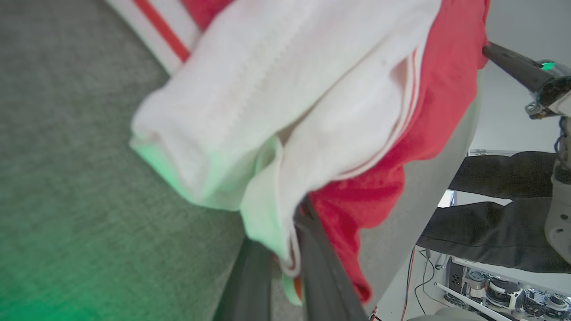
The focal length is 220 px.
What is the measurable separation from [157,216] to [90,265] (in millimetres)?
22

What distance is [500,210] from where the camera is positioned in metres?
0.663

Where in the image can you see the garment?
[285, 112]

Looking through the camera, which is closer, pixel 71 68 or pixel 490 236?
pixel 71 68

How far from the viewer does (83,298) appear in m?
0.061

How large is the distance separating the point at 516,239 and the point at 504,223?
0.050 meters

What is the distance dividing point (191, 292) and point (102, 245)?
3.5 cm

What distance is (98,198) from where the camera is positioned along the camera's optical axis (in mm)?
60

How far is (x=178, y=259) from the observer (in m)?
0.076

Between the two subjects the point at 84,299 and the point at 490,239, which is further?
the point at 490,239

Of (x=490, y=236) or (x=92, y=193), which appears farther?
(x=490, y=236)

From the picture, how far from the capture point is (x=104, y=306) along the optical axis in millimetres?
65

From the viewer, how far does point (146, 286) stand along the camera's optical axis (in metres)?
0.071

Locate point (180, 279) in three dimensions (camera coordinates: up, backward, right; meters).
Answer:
(-0.046, -0.077, -0.038)

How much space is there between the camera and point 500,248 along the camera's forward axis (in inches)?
24.88

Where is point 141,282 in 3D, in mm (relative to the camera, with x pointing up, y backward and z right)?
(-43, -70, -47)

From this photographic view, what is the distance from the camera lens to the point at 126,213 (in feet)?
0.216
